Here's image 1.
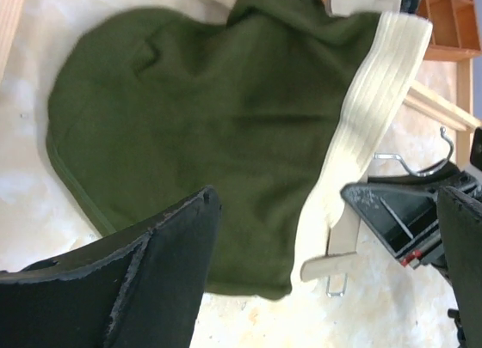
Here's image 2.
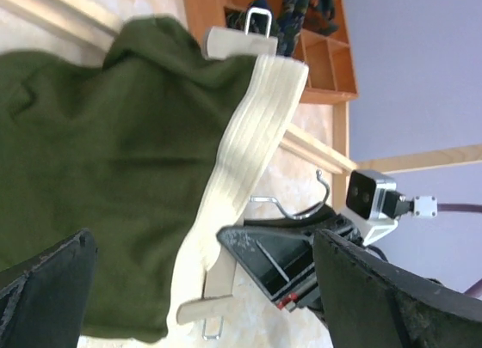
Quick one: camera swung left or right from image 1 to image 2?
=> right
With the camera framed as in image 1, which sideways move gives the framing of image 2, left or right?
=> right
